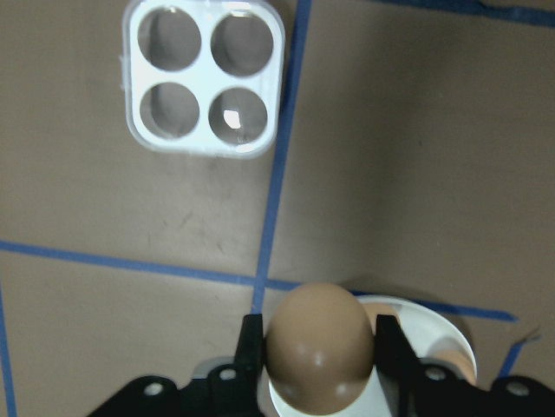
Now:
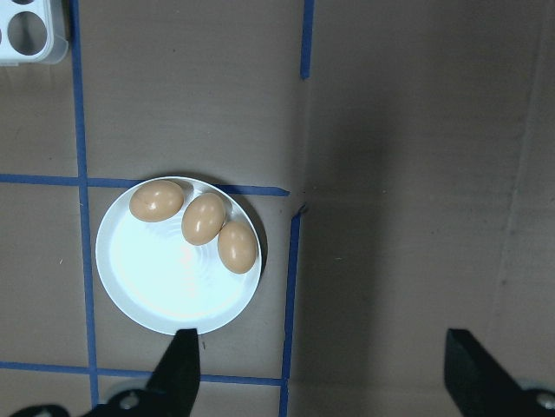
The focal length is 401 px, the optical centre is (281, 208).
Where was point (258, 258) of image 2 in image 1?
hidden
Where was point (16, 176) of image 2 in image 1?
[178, 270]
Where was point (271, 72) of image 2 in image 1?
[540, 181]
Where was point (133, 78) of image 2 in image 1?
[353, 171]
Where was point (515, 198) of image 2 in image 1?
out of view
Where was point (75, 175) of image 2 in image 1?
[252, 274]
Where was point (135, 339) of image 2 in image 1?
out of view
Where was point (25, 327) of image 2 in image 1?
out of view
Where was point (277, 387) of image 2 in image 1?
out of view
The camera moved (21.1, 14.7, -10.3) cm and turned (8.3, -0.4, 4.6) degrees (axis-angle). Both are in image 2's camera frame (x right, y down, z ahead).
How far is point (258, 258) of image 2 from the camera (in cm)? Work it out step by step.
Match in image 1: hidden, so can't triangulate
Estimated depth ≈ 44.0 cm
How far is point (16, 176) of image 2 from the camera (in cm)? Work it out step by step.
Match in image 1: (178, 270)
Lens distortion: small
With the camera's turn undone = (178, 270) rotated by (-8.3, 0.4, -4.6) degrees = (185, 339)
Shift in x = 185 - 16 = 169 px
Pixels from centre = 185 - 281 = -96 px
Depth = (focal length * move right - pixels from centre * move ahead) / shift = (401 * 21.1 - (-96) * (-10.3)) / 169 = (8461.1 - 988.8) / 169 = 7472.3 / 169 = 44.2 cm
